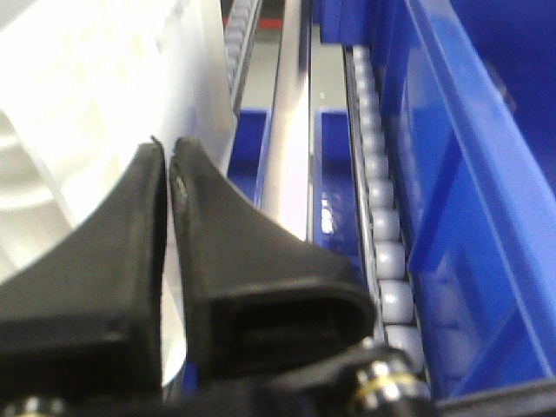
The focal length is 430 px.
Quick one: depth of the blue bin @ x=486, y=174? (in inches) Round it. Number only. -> 6
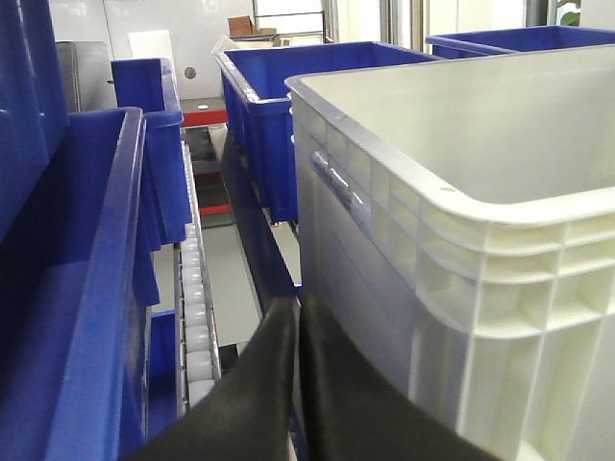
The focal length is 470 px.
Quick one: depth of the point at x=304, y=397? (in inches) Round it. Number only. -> 4
